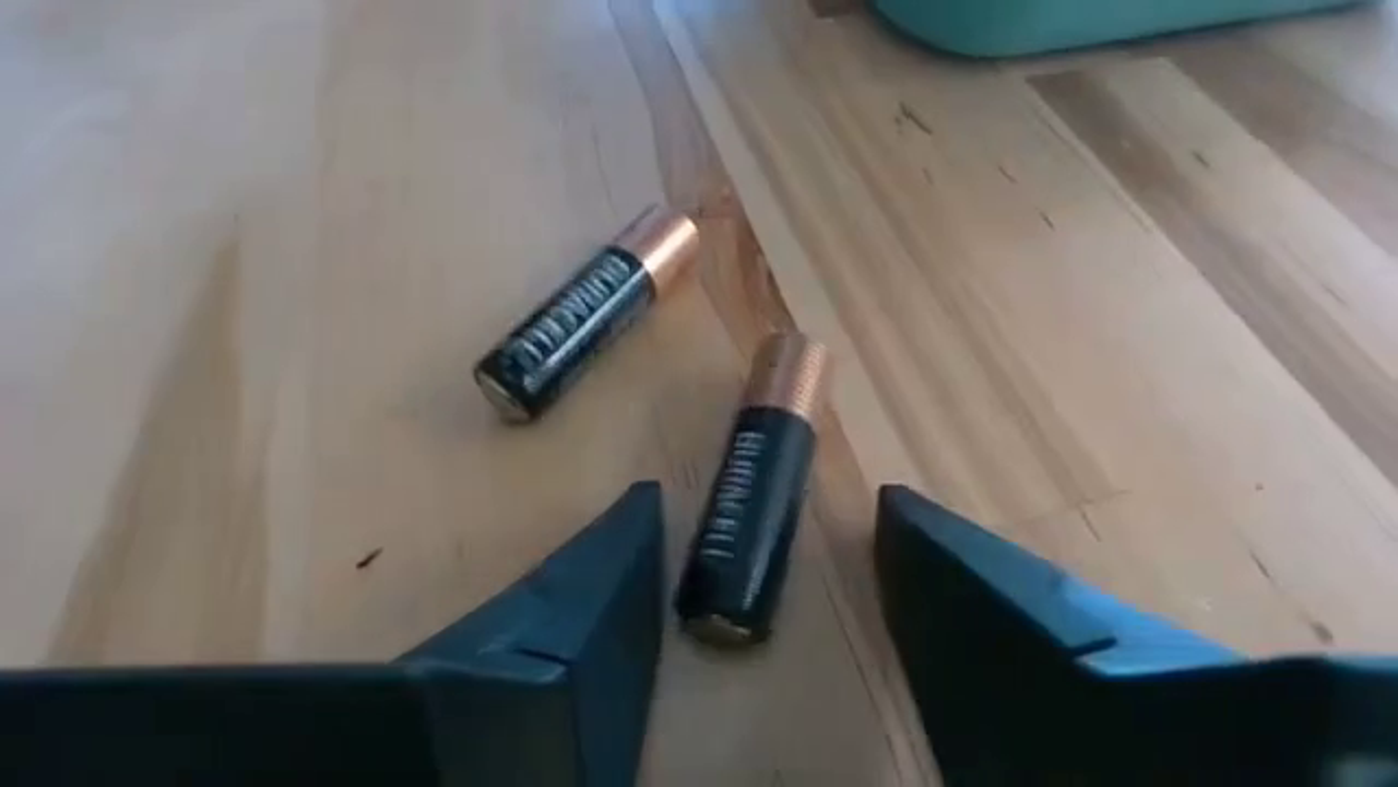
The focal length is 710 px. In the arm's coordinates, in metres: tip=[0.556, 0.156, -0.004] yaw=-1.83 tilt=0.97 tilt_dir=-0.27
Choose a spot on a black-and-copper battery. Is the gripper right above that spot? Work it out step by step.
Black-and-copper battery: pixel (536, 361)
Spot straight below the gripper: (780, 515)
Gap right in the image ≈ -0.037 m
Gap up in the image ≈ 0.018 m
Image right, in the arm's axes = (cos(yaw), sin(yaw)) = (cos(-1.83), sin(-1.83)) = (-0.256, -0.967)
Image up, in the arm's axes = (-sin(yaw), cos(yaw)) = (0.967, -0.256)
Move = gap right × image right + gap up × image up = -0.037 × (-0.256, -0.967) + 0.018 × (0.967, -0.256) = (0.027, 0.031) m
Target = tip + move = (0.556, 0.156) + (0.027, 0.031) = (0.583, 0.187) m
Length of the move = √(0.027² + 0.031²) = 0.041 m
Lined up (within 0.02 m)? 0.041 ≥ 0.02, so no
